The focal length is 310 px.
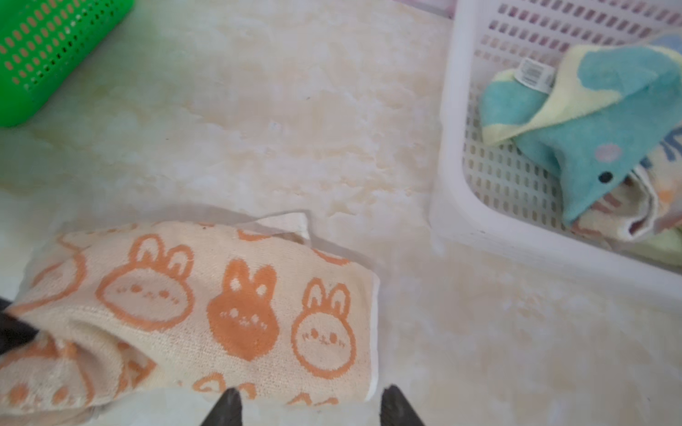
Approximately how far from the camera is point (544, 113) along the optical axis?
27.2 cm

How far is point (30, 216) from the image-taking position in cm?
22.7

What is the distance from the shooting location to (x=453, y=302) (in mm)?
274

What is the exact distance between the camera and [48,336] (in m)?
0.130

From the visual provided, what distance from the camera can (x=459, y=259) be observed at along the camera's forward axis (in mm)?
288

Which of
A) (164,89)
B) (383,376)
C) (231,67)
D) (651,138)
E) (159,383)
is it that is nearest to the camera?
(159,383)

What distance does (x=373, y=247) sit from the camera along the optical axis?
27.7 cm

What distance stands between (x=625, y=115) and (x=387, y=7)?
0.260 meters

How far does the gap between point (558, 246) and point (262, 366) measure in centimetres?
18.6

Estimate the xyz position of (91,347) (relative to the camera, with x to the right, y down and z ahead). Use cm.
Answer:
(-12.3, 6.2, 13.7)

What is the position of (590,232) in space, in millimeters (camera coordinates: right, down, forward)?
(207, 16, 281)

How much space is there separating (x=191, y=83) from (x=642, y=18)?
41.7 centimetres

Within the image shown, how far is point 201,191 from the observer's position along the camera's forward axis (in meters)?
0.263

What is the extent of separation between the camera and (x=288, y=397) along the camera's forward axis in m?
0.198

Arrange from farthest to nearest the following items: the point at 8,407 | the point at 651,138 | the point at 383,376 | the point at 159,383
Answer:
the point at 651,138 > the point at 383,376 > the point at 159,383 > the point at 8,407

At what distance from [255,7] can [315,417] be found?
15.40 inches

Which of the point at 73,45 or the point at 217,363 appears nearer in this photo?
the point at 217,363

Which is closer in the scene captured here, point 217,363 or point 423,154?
point 217,363

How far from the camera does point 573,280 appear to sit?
303 mm

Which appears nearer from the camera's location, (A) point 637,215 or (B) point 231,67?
(A) point 637,215

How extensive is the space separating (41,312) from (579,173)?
369 mm

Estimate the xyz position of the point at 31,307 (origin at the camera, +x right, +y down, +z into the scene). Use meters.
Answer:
(-0.150, 0.043, 0.131)

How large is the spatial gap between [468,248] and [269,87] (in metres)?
0.243
